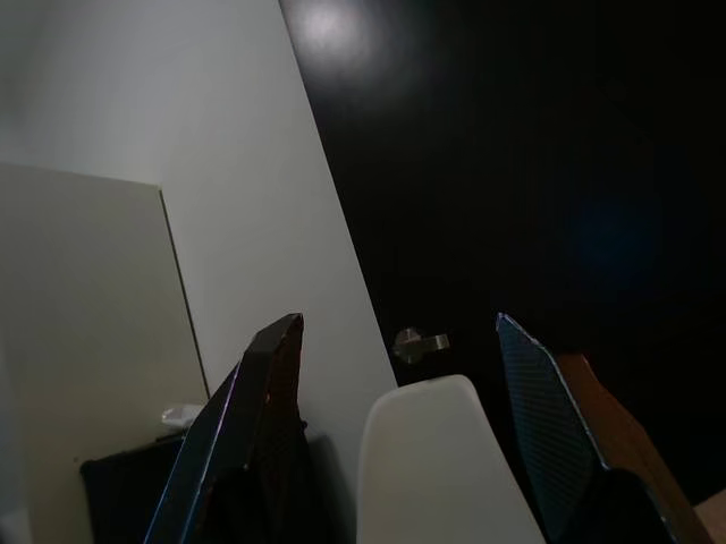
Input: Does pixel <381, 492> or pixel <596, 453> sit farther from the camera?
A) pixel <381, 492>
B) pixel <596, 453>
Output: A) pixel <381, 492>
Input: Need depth of pixel <262, 363> from the camera.
A) 138 millimeters
B) 85 millimeters
Output: B) 85 millimeters
Input: What distance separates pixel <596, 453> from pixel <606, 445>?
Output: 2 millimeters
Input: How far is pixel <262, 363> located from pixel <217, 402>?
Output: 11 millimeters
Input: At what distance from the camera does pixel <217, 402> appear?
A) 142 millimeters
B) 23 millimeters
C) 77 millimeters
D) 42 millimeters
Output: C) 77 millimeters
Input: From this vantage point, how far off is pixel <218, 467>?
A) 32 millimeters
B) 67 millimeters
C) 283 millimeters
D) 137 millimeters
Output: B) 67 millimeters
Input: What depth would a depth sensor at the camera report for pixel <310, 76>?
A) 171 millimeters
B) 312 millimeters
C) 570 millimeters
D) 1041 millimeters
Output: D) 1041 millimeters
Input: Tell me the distance from the viewpoint to pixel <606, 445>.
A) 39 millimeters
B) 67 millimeters
Output: B) 67 millimeters
